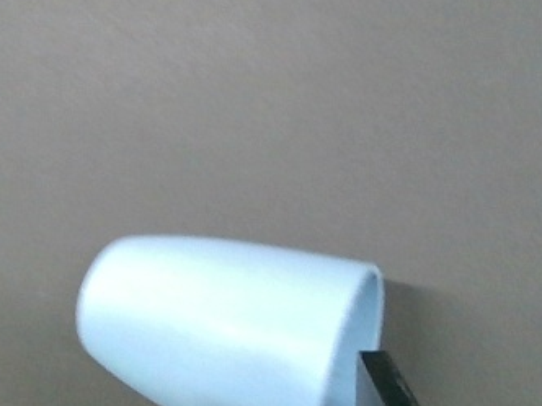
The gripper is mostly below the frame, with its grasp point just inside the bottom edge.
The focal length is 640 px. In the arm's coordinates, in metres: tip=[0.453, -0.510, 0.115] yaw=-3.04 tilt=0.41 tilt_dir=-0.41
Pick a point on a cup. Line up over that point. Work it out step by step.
Cup: at (244, 336)
Where the gripper would land: (235, 356)
Offset right in the picture ≈ 0.003 m
Offset up in the picture ≈ 0.006 m
Picture right, in the arm's axes = (cos(yaw), sin(yaw)) = (cos(-3.04), sin(-3.04)) = (-0.995, -0.101)
Picture up, in the arm's axes = (-sin(yaw), cos(yaw)) = (0.101, -0.995)
Move = offset right × picture right + offset up × picture up = 0.003 × (-0.995, -0.101) + 0.006 × (0.101, -0.995) = (-0.002, -0.006) m
Goal = tip + move = (0.453, -0.510) + (-0.002, -0.006) = (0.451, -0.516) m
Length of the move = √((-0.002)² + (-0.006)²) = 0.006 m
Already lined up (within 0.02 m)? 0.006 < 0.02, so yes
